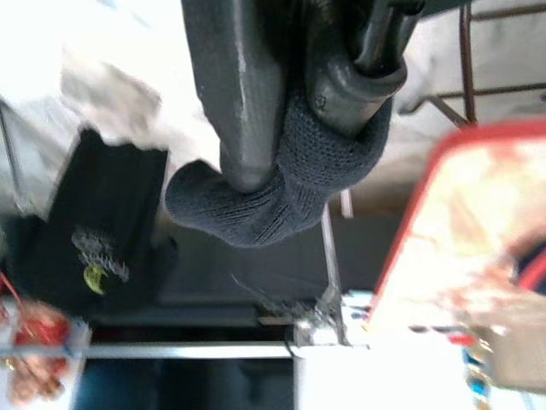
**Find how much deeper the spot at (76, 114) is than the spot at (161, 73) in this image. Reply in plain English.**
Estimated 171 mm.

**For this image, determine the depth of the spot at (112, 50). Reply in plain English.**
Approximately 1010 mm.

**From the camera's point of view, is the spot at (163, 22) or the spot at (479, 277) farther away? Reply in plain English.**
The spot at (163, 22).

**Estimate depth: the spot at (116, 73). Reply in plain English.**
That's 1081 mm.

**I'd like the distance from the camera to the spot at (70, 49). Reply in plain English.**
It's roughly 1009 mm from the lens.

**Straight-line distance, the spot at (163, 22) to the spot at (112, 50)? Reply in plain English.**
Around 198 mm, point to point.

